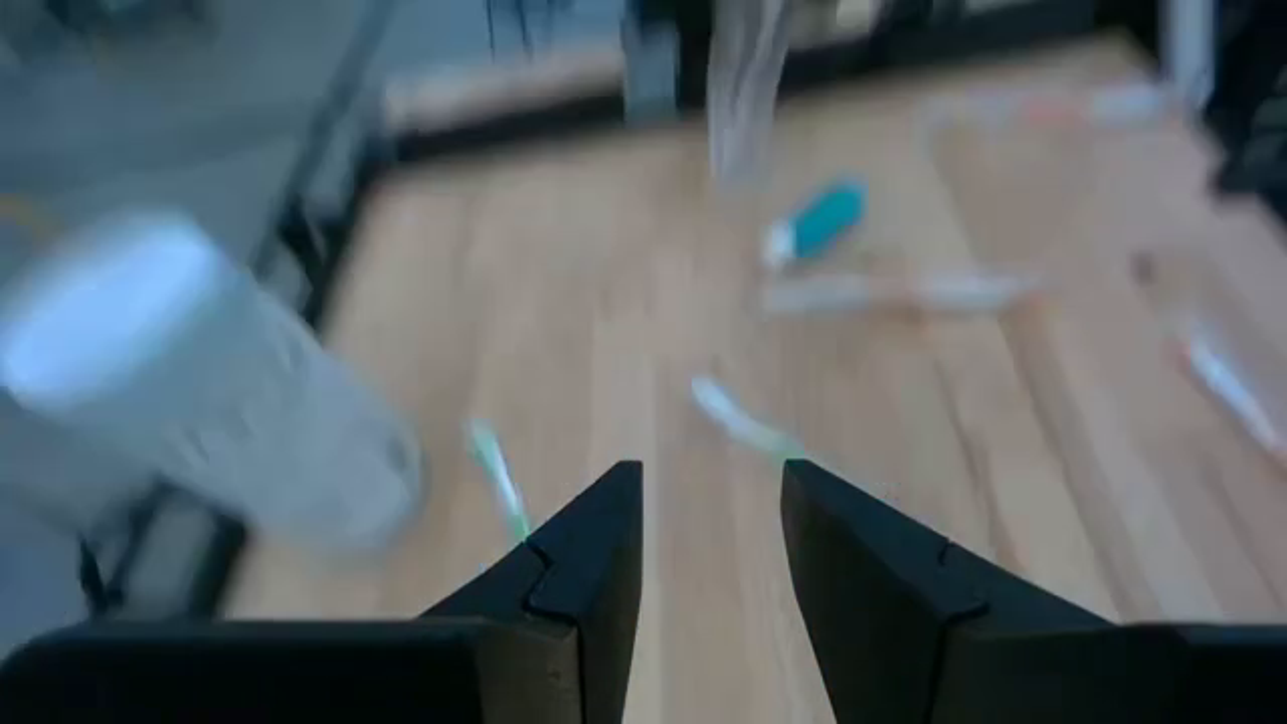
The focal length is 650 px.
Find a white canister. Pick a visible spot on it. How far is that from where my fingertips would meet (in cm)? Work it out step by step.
Where the fingertips would meet: pixel (709, 482), depth: about 11.0 cm
White canister: pixel (157, 354), depth: about 27.9 cm
Forward = object depth - fingertip depth = 27.9 - 11.0 = 16.9 cm
Right of the fingertips: about -22.3 cm
Down from the fingertips: about -2.5 cm
Distance = sqrt(forward^2 + right^2 + down^2) = sqrt(16.9^2 + (-22.3)^2 + (-2.5)^2) = 28.1 cm
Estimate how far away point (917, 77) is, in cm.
58.5
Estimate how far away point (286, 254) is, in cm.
61.1
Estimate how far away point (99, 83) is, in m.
3.164
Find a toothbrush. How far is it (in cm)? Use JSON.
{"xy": [485, 443], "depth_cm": 45.2}
